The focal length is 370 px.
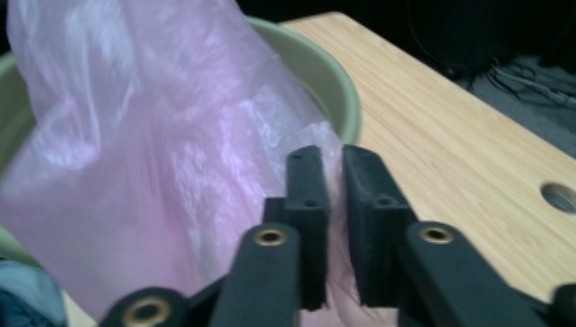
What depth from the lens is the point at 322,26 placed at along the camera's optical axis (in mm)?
723

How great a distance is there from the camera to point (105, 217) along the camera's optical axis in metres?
0.134

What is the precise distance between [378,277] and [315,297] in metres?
0.014

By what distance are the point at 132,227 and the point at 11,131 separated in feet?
0.463

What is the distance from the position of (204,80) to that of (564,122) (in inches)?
77.33

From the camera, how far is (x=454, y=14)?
61.00 inches

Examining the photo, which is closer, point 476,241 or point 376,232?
point 376,232

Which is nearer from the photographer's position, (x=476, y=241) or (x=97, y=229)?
(x=97, y=229)

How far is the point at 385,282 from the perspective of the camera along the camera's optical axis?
78 mm

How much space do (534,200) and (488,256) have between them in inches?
4.57

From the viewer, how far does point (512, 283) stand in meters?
0.351

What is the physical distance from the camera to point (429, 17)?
1.605 metres

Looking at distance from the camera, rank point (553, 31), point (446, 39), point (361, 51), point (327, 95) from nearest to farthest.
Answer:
point (327, 95) → point (361, 51) → point (446, 39) → point (553, 31)

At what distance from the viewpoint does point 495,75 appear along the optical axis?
1.849m

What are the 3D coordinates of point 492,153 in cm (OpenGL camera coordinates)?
(27.3, 1.4, -48.2)

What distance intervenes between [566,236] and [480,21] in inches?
55.90

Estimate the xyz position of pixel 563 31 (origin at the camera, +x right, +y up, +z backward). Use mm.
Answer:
(1446, 694, -1849)

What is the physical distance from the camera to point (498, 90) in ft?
5.834

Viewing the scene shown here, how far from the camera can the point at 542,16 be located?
5.835 ft

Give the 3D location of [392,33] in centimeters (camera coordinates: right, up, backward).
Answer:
(50.0, 62.6, -172.7)

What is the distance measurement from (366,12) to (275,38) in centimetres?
160.1

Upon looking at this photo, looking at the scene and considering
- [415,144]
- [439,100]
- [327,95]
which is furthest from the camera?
[439,100]

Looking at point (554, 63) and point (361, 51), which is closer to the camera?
point (361, 51)
